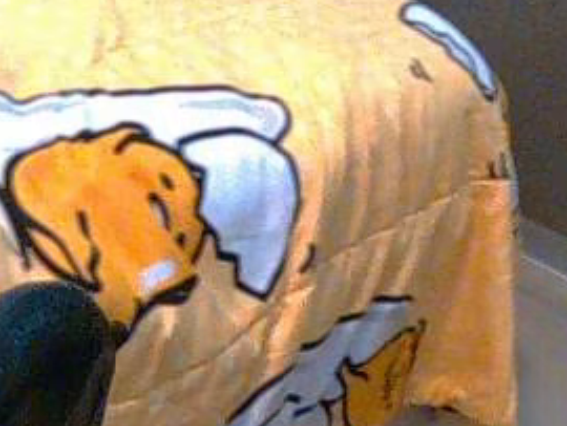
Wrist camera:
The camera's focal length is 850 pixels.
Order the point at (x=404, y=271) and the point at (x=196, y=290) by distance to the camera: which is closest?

the point at (x=196, y=290)

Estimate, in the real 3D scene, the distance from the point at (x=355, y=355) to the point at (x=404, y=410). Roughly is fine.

189 mm

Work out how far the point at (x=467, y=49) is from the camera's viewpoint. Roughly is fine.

765 mm

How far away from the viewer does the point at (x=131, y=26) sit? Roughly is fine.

635 mm

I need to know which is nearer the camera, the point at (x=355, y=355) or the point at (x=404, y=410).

the point at (x=355, y=355)

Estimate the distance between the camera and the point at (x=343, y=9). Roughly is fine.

740 mm

